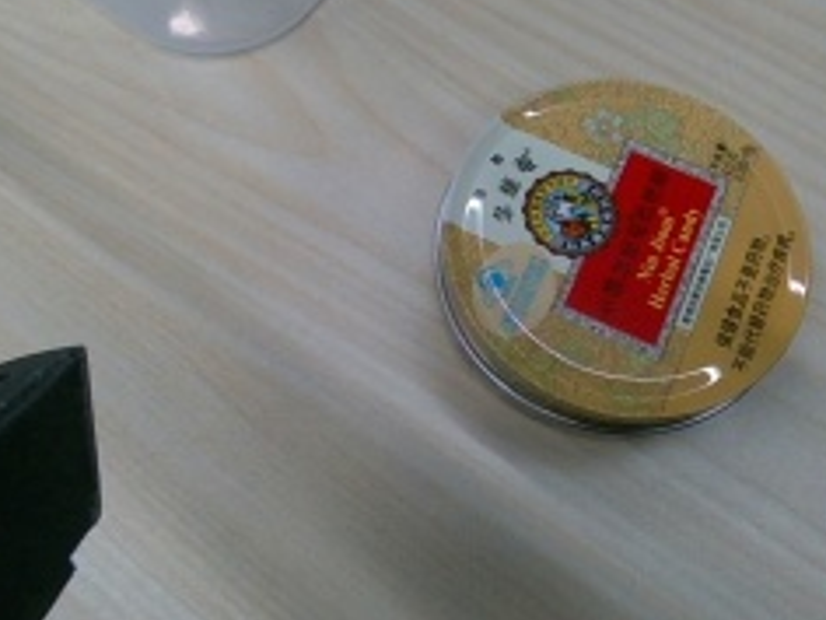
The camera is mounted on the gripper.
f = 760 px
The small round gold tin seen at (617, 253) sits 14.2 cm from the camera.
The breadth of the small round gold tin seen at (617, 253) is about 7.0 cm.
